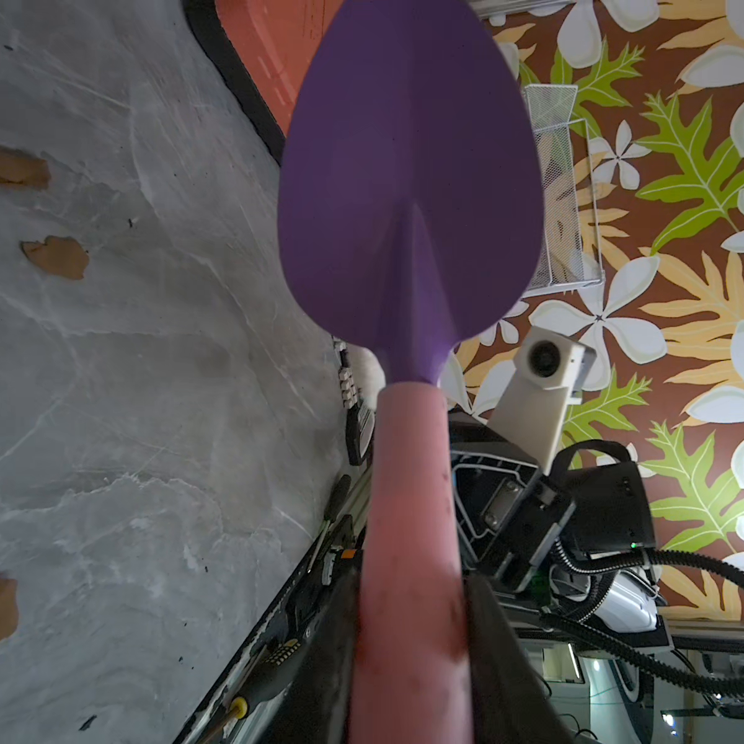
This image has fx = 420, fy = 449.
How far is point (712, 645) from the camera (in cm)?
71.6
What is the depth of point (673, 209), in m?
0.688
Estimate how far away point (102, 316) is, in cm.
22.8
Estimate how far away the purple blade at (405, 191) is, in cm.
11.2
